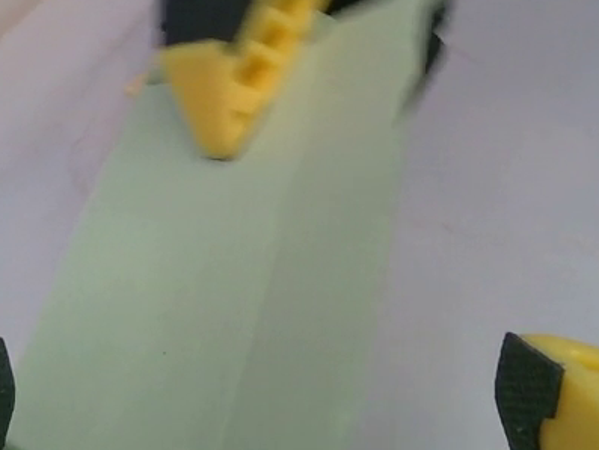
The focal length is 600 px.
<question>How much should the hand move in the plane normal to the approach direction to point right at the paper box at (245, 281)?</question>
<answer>The in-plane displacement from the gripper axis to the paper box at (245, 281) amounts to 0.2 centimetres left and 3.2 centimetres down.</answer>
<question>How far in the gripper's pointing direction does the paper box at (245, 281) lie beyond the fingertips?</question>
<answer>Depth-wise, along the approach, the paper box at (245, 281) lies in front of the fingers by 6.2 centimetres.</answer>
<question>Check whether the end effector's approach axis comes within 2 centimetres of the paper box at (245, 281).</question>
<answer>no</answer>
